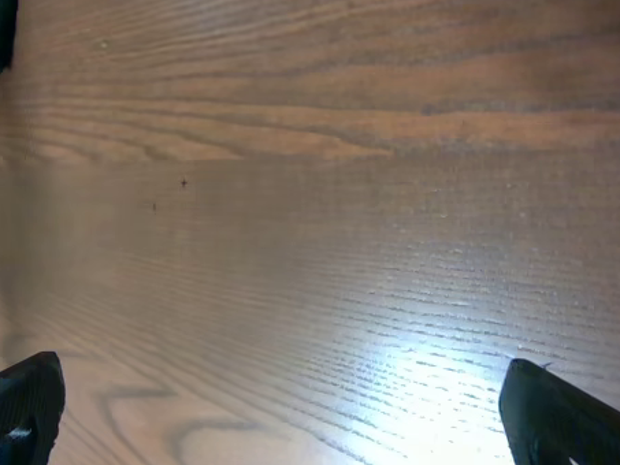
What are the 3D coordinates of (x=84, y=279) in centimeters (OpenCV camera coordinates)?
(-21.1, 4.4, 40.3)

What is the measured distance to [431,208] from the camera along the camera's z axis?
23.1 cm

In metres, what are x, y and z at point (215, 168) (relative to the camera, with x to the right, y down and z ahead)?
(-0.067, -0.045, 0.309)

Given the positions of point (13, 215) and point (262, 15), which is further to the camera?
point (13, 215)

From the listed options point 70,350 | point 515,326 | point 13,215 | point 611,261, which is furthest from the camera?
point 13,215

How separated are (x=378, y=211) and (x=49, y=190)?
0.353 metres

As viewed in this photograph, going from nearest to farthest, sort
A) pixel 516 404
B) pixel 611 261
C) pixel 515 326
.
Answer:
pixel 516 404
pixel 611 261
pixel 515 326

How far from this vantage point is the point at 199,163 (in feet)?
1.040

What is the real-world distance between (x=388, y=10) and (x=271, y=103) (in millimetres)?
87

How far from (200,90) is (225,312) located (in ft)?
0.523

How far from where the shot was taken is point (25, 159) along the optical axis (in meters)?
0.456

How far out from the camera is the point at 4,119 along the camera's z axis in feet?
1.570

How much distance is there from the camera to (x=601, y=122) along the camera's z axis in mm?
192

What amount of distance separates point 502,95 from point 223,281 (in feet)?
0.671

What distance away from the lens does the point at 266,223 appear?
0.287 meters

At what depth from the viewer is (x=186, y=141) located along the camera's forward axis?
1.060 ft

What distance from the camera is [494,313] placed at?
0.217m

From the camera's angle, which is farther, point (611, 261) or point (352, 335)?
point (352, 335)

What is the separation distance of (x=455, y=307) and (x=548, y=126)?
94 millimetres

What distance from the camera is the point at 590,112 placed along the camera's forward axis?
194mm

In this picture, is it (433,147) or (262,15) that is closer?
(433,147)

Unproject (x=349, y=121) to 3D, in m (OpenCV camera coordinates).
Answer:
(0.022, -0.063, 0.253)

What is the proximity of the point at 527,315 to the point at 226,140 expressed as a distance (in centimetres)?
20.9
